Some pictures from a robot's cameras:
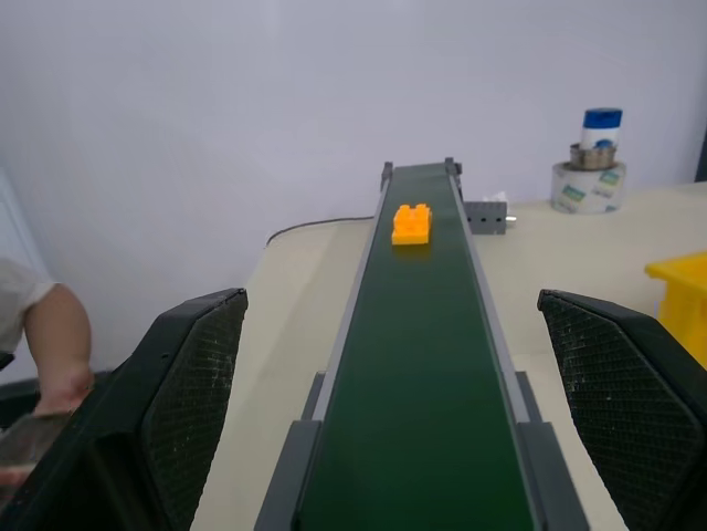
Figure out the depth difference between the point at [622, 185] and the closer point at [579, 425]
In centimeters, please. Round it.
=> 50 centimetres
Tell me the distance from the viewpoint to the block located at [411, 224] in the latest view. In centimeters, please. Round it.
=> 36 centimetres
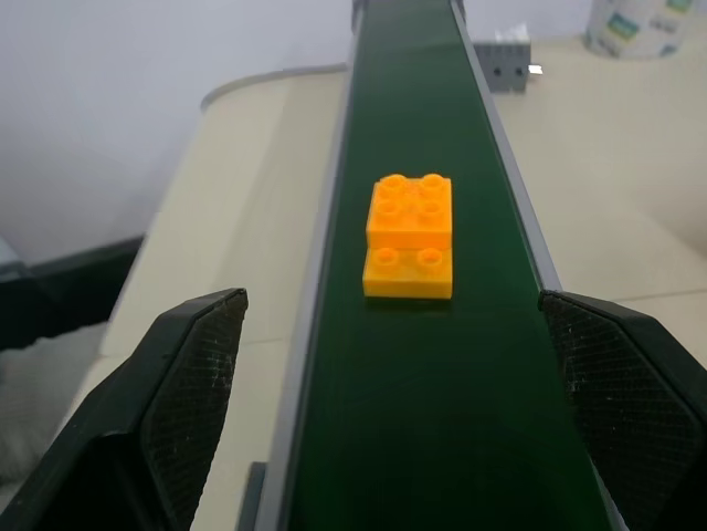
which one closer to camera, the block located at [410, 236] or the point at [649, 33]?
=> the block located at [410, 236]
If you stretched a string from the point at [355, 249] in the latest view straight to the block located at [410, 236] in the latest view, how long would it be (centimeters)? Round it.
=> 3 centimetres
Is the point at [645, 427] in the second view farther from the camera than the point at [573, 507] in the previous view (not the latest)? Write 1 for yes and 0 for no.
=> 0
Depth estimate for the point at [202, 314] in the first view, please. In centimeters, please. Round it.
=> 8 centimetres
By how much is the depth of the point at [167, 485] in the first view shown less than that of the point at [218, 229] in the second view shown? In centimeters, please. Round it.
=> 26 centimetres
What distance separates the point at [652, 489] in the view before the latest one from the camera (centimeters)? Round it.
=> 6 centimetres
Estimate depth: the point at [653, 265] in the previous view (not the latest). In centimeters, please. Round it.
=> 28 centimetres
